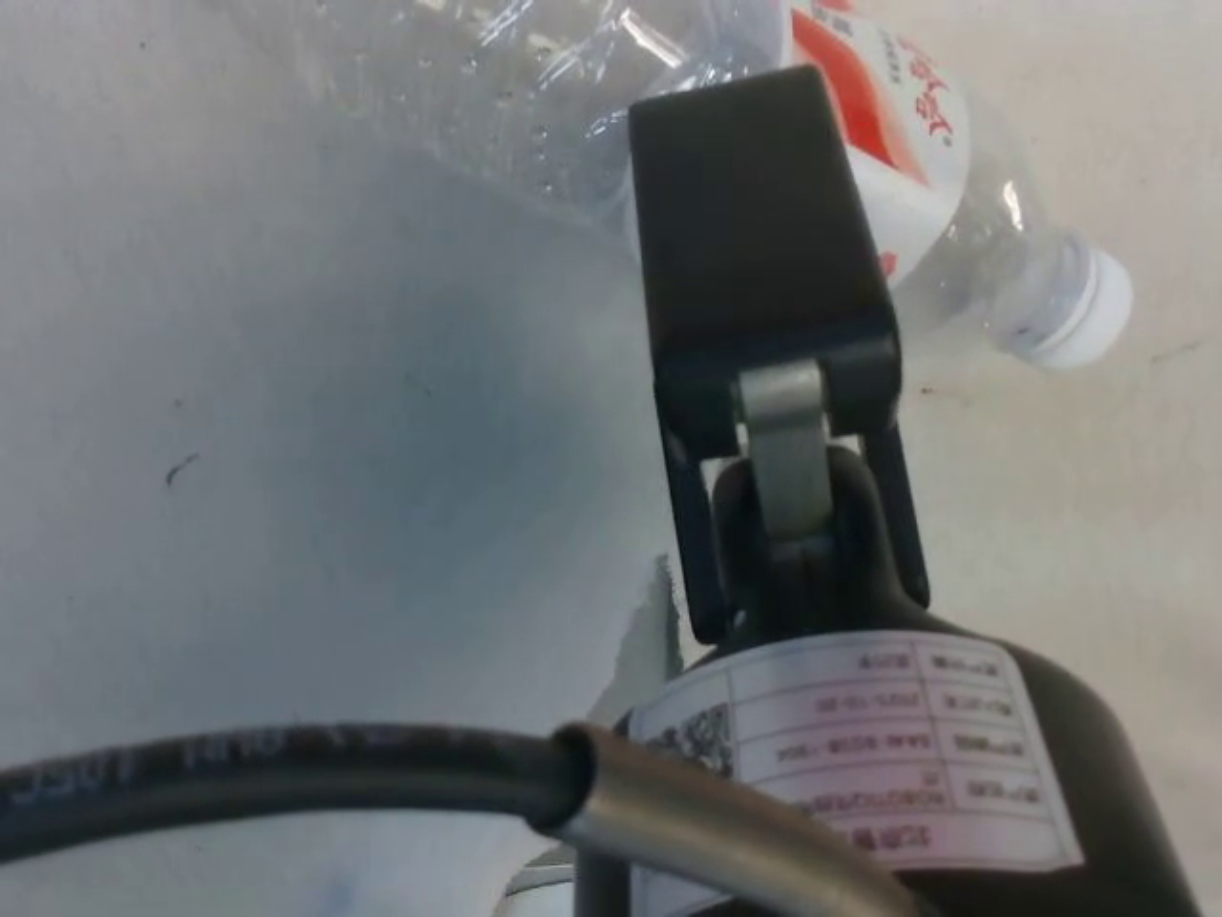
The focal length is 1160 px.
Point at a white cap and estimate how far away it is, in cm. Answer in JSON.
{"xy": [1096, 319], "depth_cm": 28.6}
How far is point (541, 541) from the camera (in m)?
0.384
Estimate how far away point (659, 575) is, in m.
0.399
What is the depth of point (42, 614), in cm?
38.8
